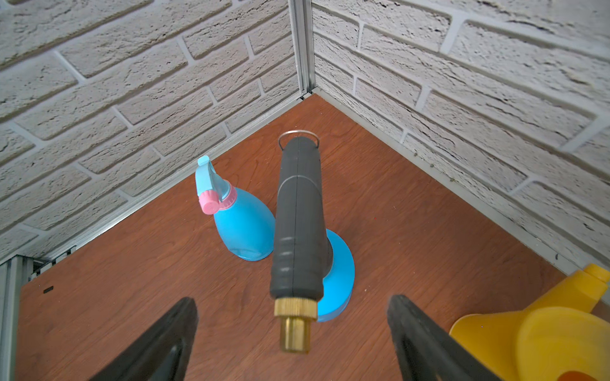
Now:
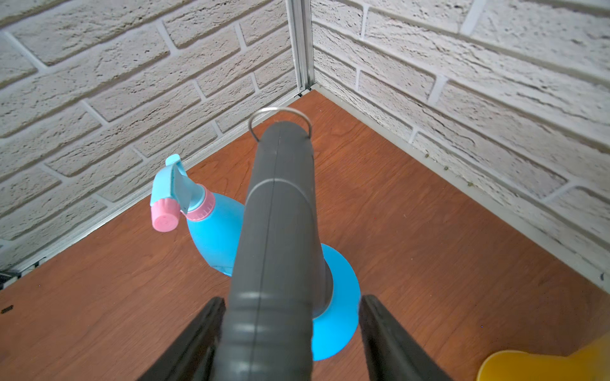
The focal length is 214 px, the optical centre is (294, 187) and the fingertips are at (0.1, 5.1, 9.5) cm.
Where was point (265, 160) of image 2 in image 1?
[290, 163]
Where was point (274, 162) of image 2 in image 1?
[296, 165]
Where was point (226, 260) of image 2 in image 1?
[243, 244]
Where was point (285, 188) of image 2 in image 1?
[305, 181]
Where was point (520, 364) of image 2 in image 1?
[481, 322]
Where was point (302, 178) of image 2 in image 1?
[315, 175]
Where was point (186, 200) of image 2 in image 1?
[220, 192]
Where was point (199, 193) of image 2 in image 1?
[225, 186]
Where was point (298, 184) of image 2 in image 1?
[312, 179]
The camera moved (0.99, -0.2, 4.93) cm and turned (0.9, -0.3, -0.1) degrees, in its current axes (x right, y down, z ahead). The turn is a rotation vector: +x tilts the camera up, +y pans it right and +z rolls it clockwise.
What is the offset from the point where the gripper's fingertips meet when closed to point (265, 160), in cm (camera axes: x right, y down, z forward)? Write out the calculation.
Same point in image 1: (290, 163)
Lens distortion: small
With the camera's turn undone = (290, 163) rotated by (-0.9, 0.3, 0.1) degrees = (291, 166)
Parallax in x = 291 − 265 = 26 px
Pixels from centre = 291 − 294 = -3 px
Depth = (focal length × move right − pixels from centre × move ahead) ÷ parallax = (214 × 0.99 − (-3) × 4.93) ÷ 26 = (211.86 − (-14.79)) ÷ 26 = 226.65 ÷ 26 = 8.7 cm
Right of the camera = (x − centre x) × depth ÷ focal length = (265 − 294) × 8.7 ÷ 214 = -1.2 cm
Down from the camera = (y − centre y) × depth ÷ focal length = (160 − 187) × 8.7 ÷ 214 = -1.1 cm
Offset = (right, down, depth) − fingertips = (-1.2, -1.1, 8.7) − (0.1, 5.1, 9.5) = (-1.3, -6.2, -0.8) cm
Between the fingers? no
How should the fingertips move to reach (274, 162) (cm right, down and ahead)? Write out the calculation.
Same point in image 1: (296, 165)
Lens distortion: small
With the camera's turn undone = (296, 165) rotated by (-0.9, 0.3, 0.1) degrees = (297, 168)
Parallax in x = 297 − 274 = 23 px
Pixels from centre = 297 − 294 = 3 px
Depth = (focal length × move right − pixels from centre × move ahead) ÷ parallax = (214 × 0.99 − 3 × 4.93) ÷ 23 = (211.86 − 14.79) ÷ 23 = 197.07 ÷ 23 = 8.6 cm
Right of the camera = (x − centre x) × depth ÷ focal length = (274 − 294) × 8.6 ÷ 214 = -0.8 cm
Down from the camera = (y − centre y) × depth ÷ focal length = (162 − 187) × 8.6 ÷ 214 = -1.0 cm
Offset = (right, down, depth) − fingertips = (-0.8, -1.0, 8.6) − (0.1, 5.1, 9.5) = (-0.9, -6.1, -0.9) cm
Between the fingers? no
